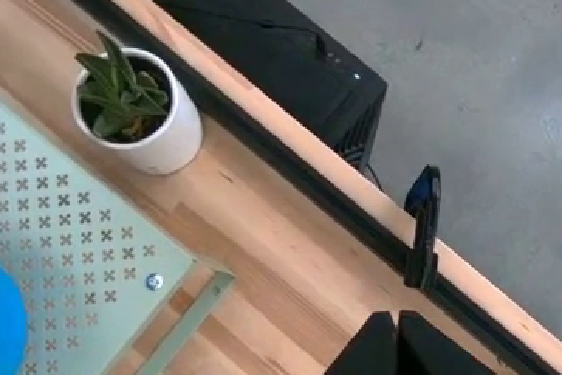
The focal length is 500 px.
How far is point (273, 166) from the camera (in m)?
0.420
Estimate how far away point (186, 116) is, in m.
0.379
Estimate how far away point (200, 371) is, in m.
0.406
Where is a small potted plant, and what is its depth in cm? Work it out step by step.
Pixel: (137, 115)
Edge pixels: (109, 148), (162, 62)
Apparent size = √((162 − 109)² + (148 − 62)²) = 101 px
True size ≈ 7.3 cm
Depth = focal length × true size / apparent size = 500 × 7.3 / 101 = 36.1 cm
